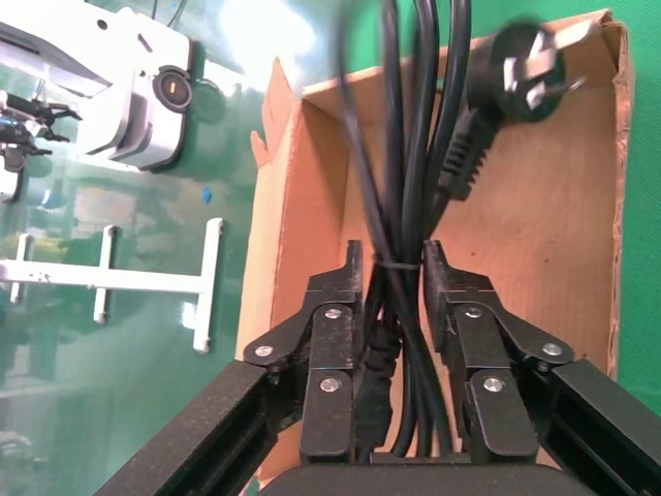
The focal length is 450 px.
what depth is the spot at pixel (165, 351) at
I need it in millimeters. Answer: About 1864 mm
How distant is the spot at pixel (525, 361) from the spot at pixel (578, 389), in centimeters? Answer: About 1.5 cm
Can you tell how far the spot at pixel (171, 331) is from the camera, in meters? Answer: About 1.838 m
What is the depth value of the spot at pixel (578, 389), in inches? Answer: About 3.6 in
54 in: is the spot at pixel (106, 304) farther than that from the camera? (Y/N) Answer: Y
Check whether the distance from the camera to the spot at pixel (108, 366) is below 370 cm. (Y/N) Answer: Y
